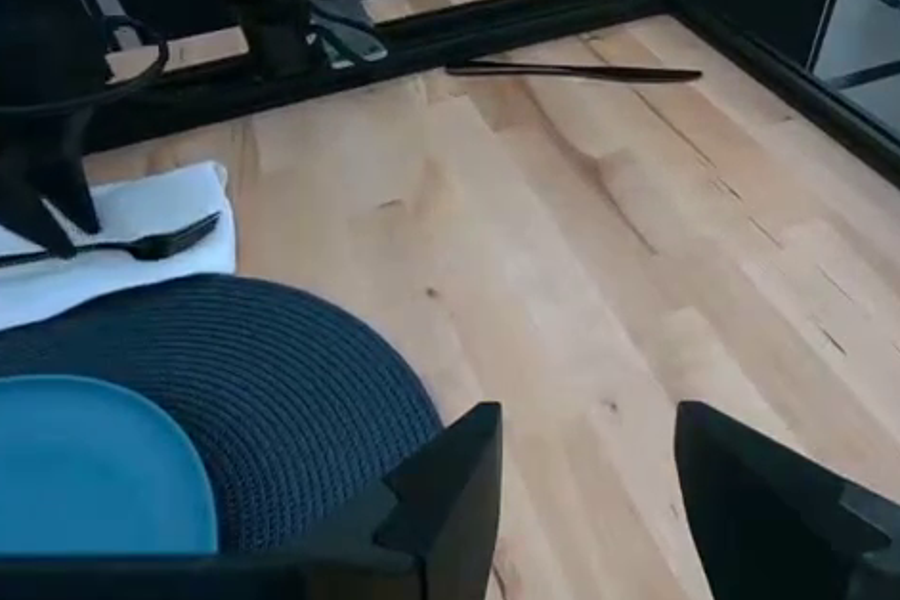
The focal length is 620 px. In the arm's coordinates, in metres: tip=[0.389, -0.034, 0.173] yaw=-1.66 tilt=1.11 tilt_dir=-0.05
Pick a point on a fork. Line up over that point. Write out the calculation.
Fork: at (153, 247)
Going straight down, the gripper lands: below the picture
Error right in the picture ≈ -0.275 m
Error up in the picture ≈ 0.252 m
Picture right, in the arm's axes = (cos(yaw), sin(yaw)) = (cos(-1.66), sin(-1.66)) = (-0.089, -0.996)
Picture up, in the arm's axes = (-sin(yaw), cos(yaw)) = (0.996, -0.089)
Move = error right × picture right + error up × picture up = -0.275 × (-0.089, -0.996) + 0.252 × (0.996, -0.089) = (0.275, 0.251) m
Target = tip + move = (0.389, -0.034) + (0.275, 0.251) = (0.664, 0.217) m
Length of the move = √(0.275² + 0.251²) = 0.372 m
Lined up already (within 0.02 m)? 0.372 ≥ 0.02, so no
